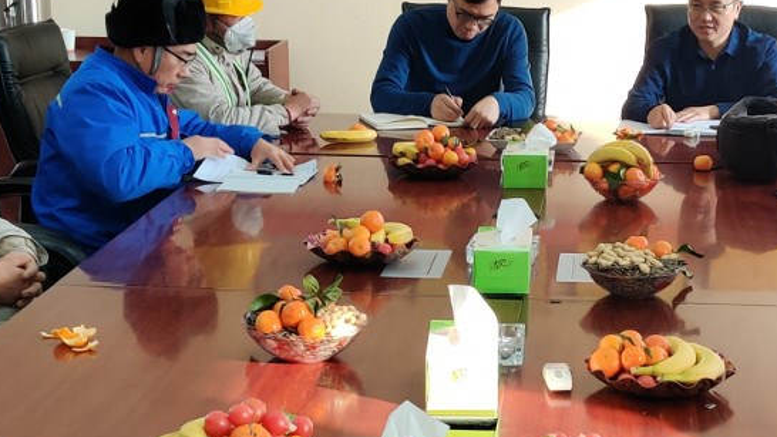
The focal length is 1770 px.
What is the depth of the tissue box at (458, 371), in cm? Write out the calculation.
Edges: (450, 323), (450, 424)
Real size ≈ 16.7 cm
Size in the image = 424 − 323 = 101 px
Distance = focal length × real size ÷ size in the image = 1770 × 16.7 ÷ 101 = 292.7 cm
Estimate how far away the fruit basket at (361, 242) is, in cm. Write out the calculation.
Edges: (311, 253), (413, 230)
Real size ≈ 22.8 cm
Size in the image = √((413 − 311)² + (253 − 230)²) = 105 px
Distance = focal length × real size ÷ size in the image = 1770 × 22.8 ÷ 105 = 384.3 cm
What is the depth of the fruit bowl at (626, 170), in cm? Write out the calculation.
Edges: (582, 172), (660, 172)
Real size ≈ 20.4 cm
Size in the image = 660 − 582 = 78 px
Distance = focal length × real size ÷ size in the image = 1770 × 20.4 ÷ 78 = 462.9 cm
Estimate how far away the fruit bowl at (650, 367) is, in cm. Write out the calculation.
Edges: (589, 355), (731, 376)
Real size ≈ 24.2 cm
Size in the image = √((731 − 589)² + (376 − 355)²) = 144 px
Distance = focal length × real size ÷ size in the image = 1770 × 24.2 ÷ 144 = 297.5 cm
